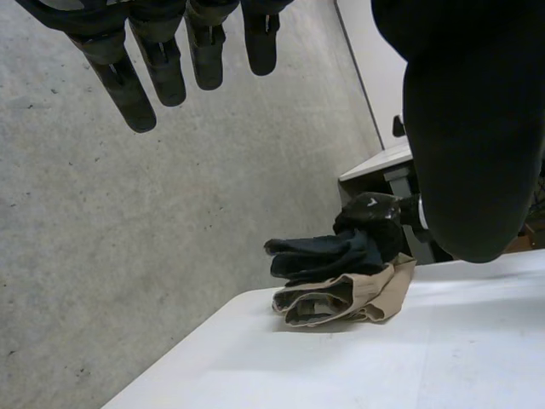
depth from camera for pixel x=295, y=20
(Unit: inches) I'd say 70.5 in.
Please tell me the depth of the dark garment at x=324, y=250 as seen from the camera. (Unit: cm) Maybe 56.5 cm.
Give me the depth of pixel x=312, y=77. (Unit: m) About 1.795 m from the camera.
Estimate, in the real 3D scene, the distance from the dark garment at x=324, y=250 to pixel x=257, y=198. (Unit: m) 0.605 m or so.
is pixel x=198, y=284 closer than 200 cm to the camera Yes.
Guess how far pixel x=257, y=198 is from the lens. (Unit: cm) 114.5 cm.
